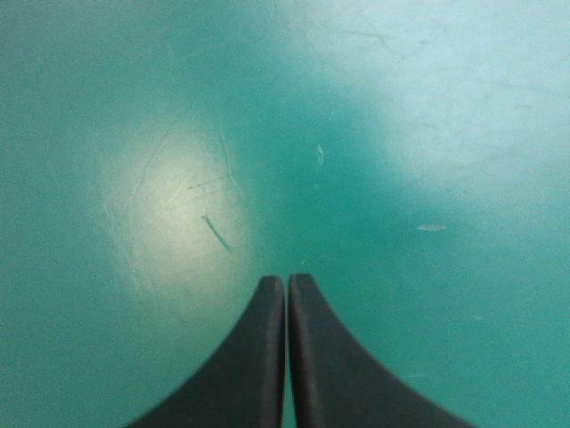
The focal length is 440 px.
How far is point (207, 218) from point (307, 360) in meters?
0.12

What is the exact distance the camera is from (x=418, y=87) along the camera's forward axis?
6.36 inches

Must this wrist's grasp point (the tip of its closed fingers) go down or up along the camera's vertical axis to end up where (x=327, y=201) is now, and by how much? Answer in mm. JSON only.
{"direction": "up", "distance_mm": 28}

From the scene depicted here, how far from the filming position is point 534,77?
6.09 inches

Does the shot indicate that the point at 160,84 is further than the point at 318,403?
Yes

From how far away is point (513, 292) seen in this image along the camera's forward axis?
0.17 m

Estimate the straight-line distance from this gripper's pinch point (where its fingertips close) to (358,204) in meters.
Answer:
0.07

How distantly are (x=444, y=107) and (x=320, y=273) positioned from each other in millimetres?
80

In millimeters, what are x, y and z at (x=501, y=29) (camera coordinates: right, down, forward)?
(76, -56, 153)

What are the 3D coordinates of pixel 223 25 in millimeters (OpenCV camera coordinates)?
(-22, -63, 168)

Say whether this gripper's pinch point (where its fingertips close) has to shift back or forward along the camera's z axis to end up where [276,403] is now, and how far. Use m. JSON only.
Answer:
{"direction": "back", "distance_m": 0.054}

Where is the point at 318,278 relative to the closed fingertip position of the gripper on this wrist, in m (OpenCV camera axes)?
(0.014, 0.004, 0.062)

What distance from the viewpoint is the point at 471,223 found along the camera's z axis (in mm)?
168

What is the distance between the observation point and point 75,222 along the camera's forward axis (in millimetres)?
195

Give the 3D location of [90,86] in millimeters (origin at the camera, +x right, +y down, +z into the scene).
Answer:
(-78, -43, 181)

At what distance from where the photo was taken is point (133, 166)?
185 millimetres

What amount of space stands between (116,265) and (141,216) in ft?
0.09

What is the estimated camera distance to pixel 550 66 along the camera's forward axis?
153 mm

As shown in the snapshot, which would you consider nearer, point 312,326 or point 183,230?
point 312,326

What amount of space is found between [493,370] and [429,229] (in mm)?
63

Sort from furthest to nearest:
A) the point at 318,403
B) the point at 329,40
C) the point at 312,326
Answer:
the point at 329,40 > the point at 312,326 > the point at 318,403

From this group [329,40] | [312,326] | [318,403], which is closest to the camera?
[318,403]

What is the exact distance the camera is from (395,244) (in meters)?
0.17

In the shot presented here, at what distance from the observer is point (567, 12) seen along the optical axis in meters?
0.15

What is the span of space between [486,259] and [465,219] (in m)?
0.02

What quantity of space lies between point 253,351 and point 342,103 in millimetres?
111
